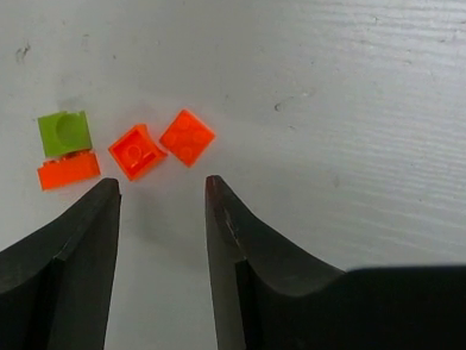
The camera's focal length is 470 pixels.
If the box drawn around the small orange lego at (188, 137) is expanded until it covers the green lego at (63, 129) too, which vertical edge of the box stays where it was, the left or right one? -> Right.
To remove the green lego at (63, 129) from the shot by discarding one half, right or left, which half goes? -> Left.
